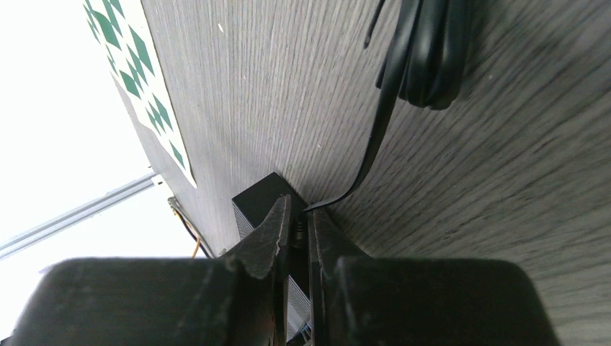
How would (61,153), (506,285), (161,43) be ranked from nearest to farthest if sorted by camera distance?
(506,285)
(161,43)
(61,153)

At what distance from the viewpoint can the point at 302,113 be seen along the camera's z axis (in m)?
0.122

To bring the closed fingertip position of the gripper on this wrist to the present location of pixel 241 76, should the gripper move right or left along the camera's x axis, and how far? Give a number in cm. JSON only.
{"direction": "left", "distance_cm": 2.9}

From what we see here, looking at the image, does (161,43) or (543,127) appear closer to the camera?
(543,127)

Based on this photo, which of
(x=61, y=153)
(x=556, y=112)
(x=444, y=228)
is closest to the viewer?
(x=556, y=112)

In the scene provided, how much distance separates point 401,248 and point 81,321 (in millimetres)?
100

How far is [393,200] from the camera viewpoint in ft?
0.337

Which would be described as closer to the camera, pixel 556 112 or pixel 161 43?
pixel 556 112

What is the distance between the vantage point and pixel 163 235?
85.4 cm

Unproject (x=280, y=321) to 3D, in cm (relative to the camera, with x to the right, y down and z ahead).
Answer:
(-0.8, 4.5, 9.5)

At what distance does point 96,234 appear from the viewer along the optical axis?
2.665 feet

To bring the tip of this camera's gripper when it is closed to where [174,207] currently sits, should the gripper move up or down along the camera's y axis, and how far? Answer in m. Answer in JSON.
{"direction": "down", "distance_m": 0.061}

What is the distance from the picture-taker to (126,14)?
26.2cm

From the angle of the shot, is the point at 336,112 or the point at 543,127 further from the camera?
the point at 336,112

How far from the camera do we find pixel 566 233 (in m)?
0.064

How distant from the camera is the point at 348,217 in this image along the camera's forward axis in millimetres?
133

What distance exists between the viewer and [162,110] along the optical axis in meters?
0.336

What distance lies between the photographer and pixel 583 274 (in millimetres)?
65

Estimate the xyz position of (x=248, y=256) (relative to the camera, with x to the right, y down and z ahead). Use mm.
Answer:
(-16, 22, 83)

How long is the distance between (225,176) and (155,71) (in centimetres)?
11.6

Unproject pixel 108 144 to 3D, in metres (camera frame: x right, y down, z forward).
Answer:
(-0.468, -0.069, 0.726)

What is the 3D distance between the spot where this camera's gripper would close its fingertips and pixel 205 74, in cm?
10.2

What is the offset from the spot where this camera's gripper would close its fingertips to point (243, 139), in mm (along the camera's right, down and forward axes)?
(-35, -37, 37)

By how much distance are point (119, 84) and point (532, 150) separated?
2.047ft

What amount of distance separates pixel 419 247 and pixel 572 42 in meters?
0.071

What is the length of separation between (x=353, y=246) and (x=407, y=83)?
49 millimetres

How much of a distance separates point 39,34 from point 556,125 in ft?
2.138
